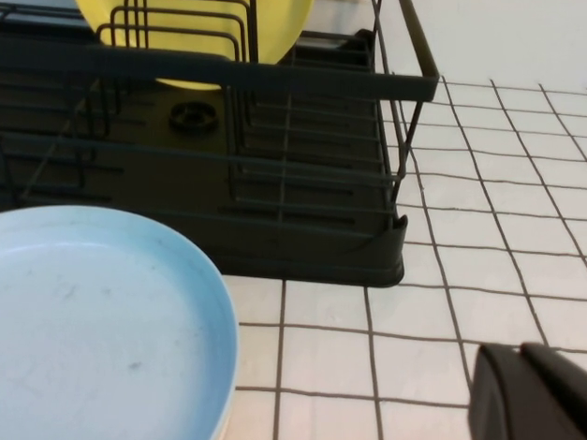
**Which is nearer to us in this shot, point (579, 81) or the dish rack seen at (300, 239)? Answer in JSON.**
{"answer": "dish rack seen at (300, 239)"}

**Which is nearer to us in this shot, the plate seen at (95, 323) or point (251, 233)? Answer in JSON.**
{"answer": "plate seen at (95, 323)"}

**Which is nearer to us in this shot, point (462, 312) or point (101, 425)? Answer in JSON.**
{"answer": "point (101, 425)"}

**Which is nearer to us in this shot, point (487, 169) or point (178, 418)? Answer in JSON.**
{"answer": "point (178, 418)"}

**what is distance of point (506, 33) to the camera
Measure in m. Answer in JSON.**
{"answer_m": 0.566}

**In three-dimensional space, how far apart are the plate seen at (95, 323) and the dish rack seen at (300, 239), in m? Answer in JSON.**
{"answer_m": 0.121}

**need distance point (506, 33) to point (101, 425)
Measure in m. Answer in JSON.**
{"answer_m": 0.515}

